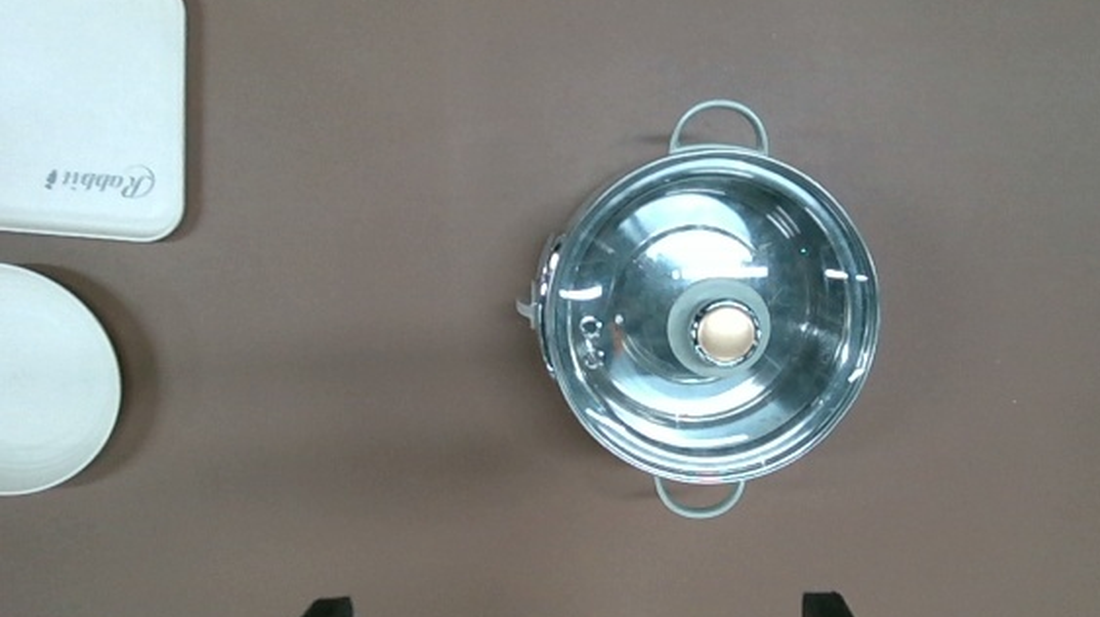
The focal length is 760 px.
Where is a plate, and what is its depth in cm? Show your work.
Position in the image: (59, 360)
Edges: (60, 287), (60, 483)
Apparent span = 483 − 287 = 196 px
Real span ≈ 16.7 cm
Distance = focal length × real span ÷ apparent span = 760 × 16.7 ÷ 196 = 64.8 cm
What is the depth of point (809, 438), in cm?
55.9
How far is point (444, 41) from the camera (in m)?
0.627
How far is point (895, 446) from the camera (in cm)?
69.8
